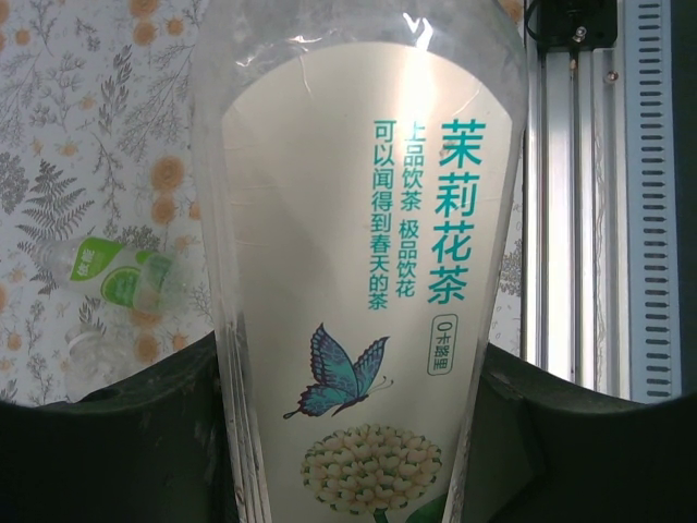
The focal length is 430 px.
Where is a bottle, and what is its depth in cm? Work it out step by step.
Pixel: (98, 267)
Edge pixels: (102, 299), (116, 243)
Size in pixels = √((116 − 102)² + (299 − 243)²) = 58 px
Actual size ≈ 5.5 cm
Depth = focal length × actual size / size in pixels = 430 × 5.5 / 58 = 40.8 cm
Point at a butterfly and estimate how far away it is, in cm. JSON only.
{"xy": [344, 381], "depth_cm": 8.0}
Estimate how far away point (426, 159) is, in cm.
6.5
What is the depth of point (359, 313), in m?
0.074
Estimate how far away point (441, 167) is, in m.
0.065
